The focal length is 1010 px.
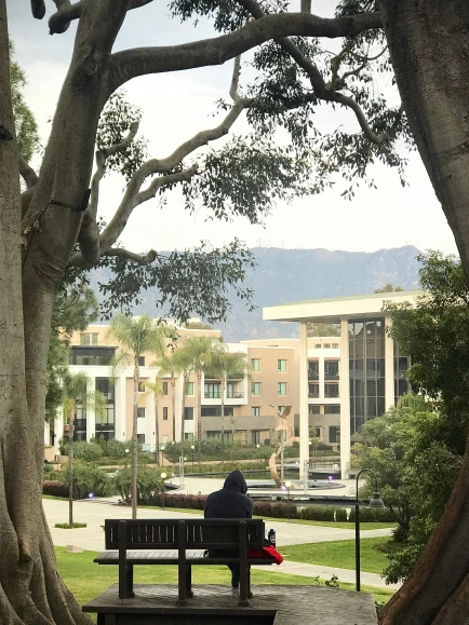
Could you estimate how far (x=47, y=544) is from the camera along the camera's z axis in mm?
8662

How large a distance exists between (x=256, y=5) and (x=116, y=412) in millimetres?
62673

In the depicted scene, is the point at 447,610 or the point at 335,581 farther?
the point at 335,581

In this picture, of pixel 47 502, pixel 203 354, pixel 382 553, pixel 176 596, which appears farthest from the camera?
pixel 203 354

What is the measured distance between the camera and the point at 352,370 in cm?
6070

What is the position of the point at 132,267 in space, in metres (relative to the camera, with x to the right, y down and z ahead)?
(-1.74, -0.77, 17.25)

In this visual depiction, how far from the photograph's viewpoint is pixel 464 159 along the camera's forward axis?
6676mm

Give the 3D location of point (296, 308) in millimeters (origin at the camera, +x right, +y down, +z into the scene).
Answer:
(3956, -274, 64418)

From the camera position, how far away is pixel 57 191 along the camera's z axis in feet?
30.4

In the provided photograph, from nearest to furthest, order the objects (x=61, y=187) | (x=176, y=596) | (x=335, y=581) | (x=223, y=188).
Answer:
(x=176, y=596), (x=61, y=187), (x=335, y=581), (x=223, y=188)

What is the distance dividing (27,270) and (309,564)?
16822mm

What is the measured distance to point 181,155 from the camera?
1344 centimetres

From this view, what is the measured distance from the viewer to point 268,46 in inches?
591

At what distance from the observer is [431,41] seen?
22.3 feet

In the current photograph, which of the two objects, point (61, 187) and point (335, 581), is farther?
point (335, 581)

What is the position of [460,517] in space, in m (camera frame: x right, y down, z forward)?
(1.56, 1.41, 6.95)

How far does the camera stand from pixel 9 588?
795cm

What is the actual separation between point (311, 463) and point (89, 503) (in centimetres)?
3234

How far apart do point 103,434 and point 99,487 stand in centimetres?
2624

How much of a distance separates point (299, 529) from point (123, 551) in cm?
2619

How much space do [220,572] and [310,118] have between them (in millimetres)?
10784

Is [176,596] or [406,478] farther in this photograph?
[406,478]

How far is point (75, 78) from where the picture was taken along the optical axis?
9249 mm
